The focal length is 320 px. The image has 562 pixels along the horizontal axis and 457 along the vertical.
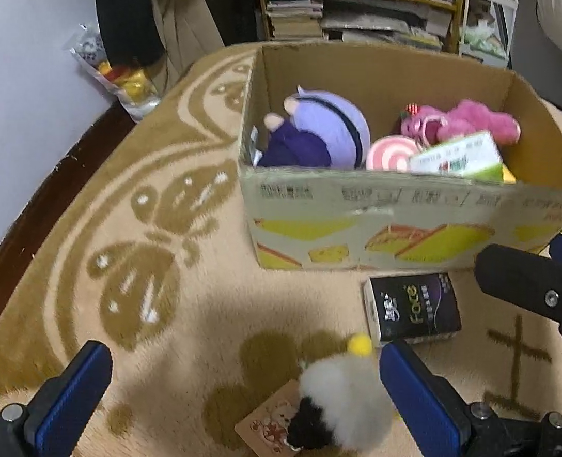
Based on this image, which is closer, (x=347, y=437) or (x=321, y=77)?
(x=347, y=437)

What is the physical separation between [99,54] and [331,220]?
105.3 centimetres

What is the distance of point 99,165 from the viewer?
43.18 inches

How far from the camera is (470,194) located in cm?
15.1

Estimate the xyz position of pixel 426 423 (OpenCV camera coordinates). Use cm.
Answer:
(4.3, 5.4, 7.1)

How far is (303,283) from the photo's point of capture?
23.4 centimetres

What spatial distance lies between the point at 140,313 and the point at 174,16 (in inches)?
40.65

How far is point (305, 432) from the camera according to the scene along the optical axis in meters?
0.14

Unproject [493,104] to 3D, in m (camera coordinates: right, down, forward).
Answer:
(0.211, -0.124, 0.245)

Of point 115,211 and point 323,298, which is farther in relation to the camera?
point 115,211

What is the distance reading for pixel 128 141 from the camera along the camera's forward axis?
1.227 ft

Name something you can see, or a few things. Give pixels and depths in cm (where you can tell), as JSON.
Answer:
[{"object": "white fluffy plush", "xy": [346, 408], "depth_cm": 14.5}, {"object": "black tissue pack", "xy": [414, 309], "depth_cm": 19.4}, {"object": "white rack", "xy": [488, 12]}, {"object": "cardboard box", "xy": [406, 219], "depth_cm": 17.7}]

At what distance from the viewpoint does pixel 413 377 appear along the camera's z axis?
0.08 metres

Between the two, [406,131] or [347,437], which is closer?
[347,437]

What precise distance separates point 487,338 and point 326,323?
13.2 cm

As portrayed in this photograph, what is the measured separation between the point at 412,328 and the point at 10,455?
209 mm

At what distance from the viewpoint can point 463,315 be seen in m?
0.21

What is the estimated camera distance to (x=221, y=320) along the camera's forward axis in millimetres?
218
